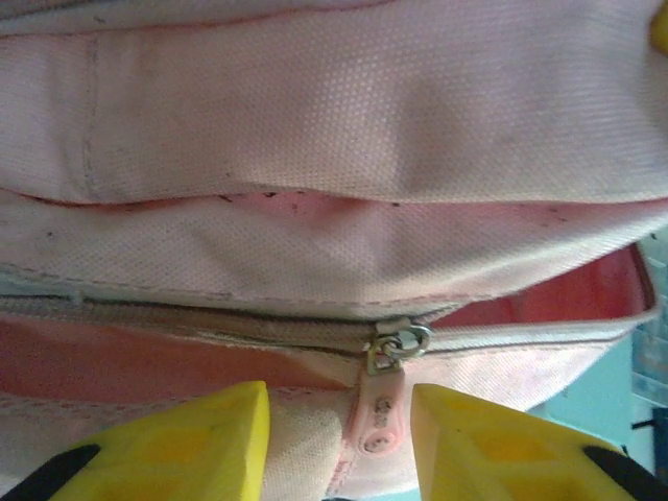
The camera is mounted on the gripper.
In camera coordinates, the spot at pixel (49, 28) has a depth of 8.0 cm.
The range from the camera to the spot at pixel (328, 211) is 8.4 cm.
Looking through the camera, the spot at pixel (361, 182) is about 7.7 cm away.
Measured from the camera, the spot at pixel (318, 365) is 9.4 cm away.
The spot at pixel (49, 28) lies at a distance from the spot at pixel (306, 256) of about 6.7 cm.
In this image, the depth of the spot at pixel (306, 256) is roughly 8.1 cm.
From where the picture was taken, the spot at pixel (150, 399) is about 9.6 cm away.
